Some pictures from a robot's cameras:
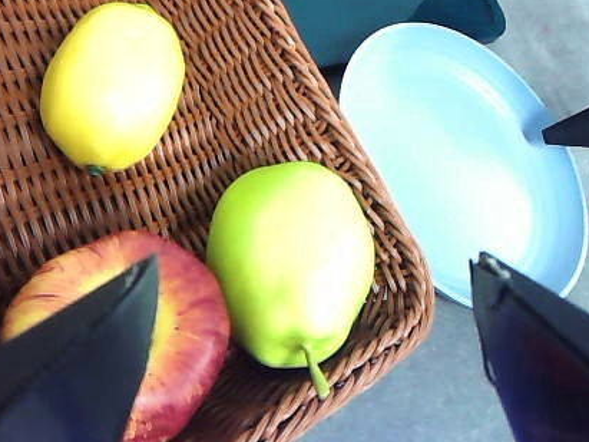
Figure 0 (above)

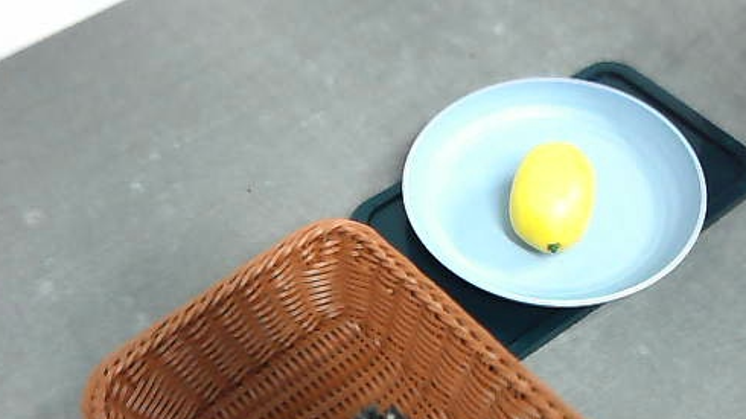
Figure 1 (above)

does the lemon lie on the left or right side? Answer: Right.
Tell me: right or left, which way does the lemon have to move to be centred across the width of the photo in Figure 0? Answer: Right.
